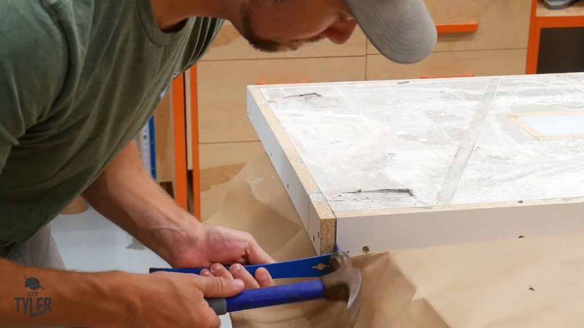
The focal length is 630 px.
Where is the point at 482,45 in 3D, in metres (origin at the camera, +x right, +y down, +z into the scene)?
(0.62, -0.39, 2.06)

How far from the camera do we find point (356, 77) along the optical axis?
205cm

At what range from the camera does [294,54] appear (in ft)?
6.50

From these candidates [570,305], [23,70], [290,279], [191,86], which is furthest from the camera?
[191,86]

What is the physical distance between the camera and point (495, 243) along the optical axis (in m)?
0.77

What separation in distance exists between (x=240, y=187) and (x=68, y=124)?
498mm

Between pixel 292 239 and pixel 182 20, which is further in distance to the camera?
pixel 292 239

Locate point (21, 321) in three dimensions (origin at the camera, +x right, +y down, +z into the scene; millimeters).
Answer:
(-281, 164, 660)

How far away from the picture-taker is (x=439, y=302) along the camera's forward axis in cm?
70

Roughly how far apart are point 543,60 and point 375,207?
1.89 meters

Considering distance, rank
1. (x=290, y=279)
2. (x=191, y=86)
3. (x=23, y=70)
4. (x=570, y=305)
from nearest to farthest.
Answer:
1. (x=23, y=70)
2. (x=570, y=305)
3. (x=290, y=279)
4. (x=191, y=86)

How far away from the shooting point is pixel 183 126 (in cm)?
201

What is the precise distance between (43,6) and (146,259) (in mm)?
1572

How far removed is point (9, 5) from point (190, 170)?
61.7 inches

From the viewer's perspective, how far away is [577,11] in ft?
6.71

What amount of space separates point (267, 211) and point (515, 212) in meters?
0.42

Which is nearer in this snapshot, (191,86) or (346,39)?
(346,39)

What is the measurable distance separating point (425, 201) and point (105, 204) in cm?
48

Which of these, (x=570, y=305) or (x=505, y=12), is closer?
(x=570, y=305)

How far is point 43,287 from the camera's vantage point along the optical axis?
2.19ft

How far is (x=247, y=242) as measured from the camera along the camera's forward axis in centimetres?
90

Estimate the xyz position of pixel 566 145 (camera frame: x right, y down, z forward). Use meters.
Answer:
(0.42, -0.03, 0.98)

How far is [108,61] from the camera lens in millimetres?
649
